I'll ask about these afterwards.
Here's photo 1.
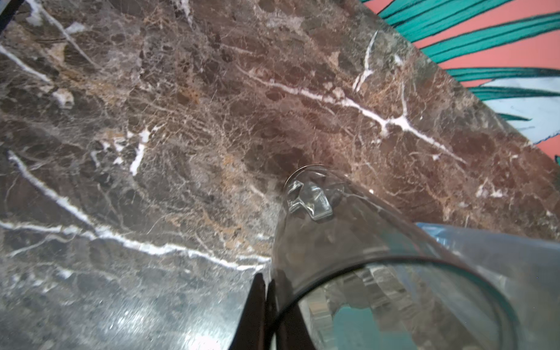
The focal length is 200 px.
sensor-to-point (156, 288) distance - 18 cm
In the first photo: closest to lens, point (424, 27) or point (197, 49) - point (197, 49)
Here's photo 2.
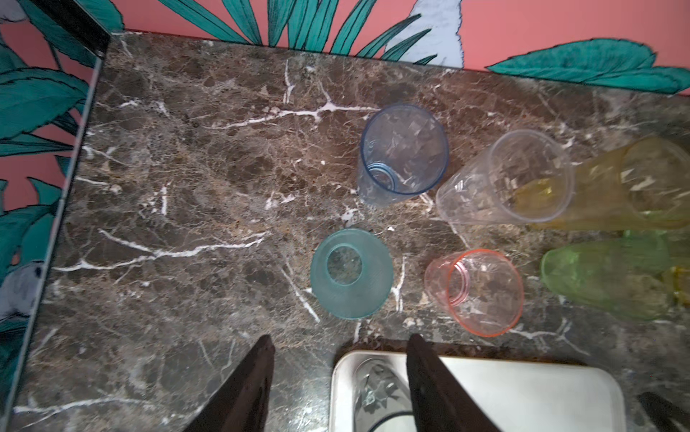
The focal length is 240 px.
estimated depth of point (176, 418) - 31 cm
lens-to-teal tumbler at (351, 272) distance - 23 cm
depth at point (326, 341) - 33 cm
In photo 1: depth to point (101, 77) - 17 cm
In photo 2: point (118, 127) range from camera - 36 cm
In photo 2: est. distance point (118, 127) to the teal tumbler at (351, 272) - 40 cm
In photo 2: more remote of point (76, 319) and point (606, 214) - point (76, 319)
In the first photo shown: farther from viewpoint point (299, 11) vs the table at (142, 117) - point (299, 11)
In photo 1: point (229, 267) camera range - 20 cm
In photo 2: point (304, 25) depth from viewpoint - 36 cm
